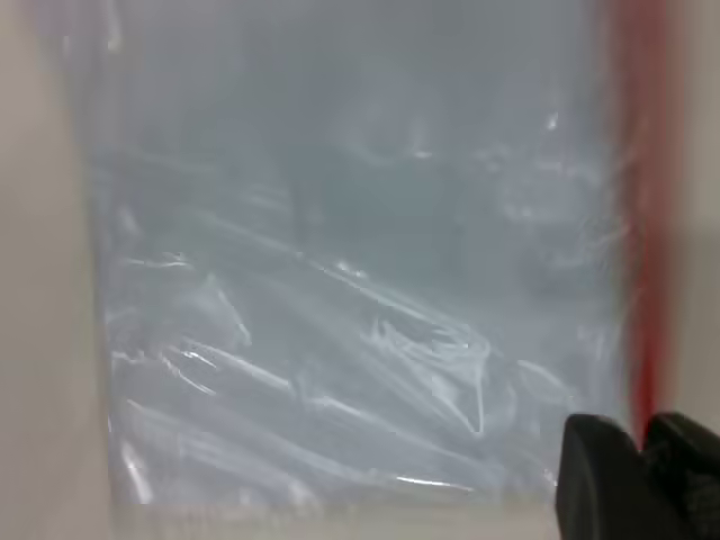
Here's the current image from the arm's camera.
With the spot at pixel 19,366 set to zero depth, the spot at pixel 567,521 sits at -19.1 centimeters.
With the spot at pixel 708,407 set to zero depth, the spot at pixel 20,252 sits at 5.5 centimeters.
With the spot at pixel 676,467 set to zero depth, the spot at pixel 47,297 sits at 18.9 centimeters.
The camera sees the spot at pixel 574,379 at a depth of 26.5 centimeters.
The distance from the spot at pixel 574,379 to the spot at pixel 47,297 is 22.5 centimeters.
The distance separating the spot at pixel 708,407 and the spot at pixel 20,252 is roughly 28.9 centimeters.
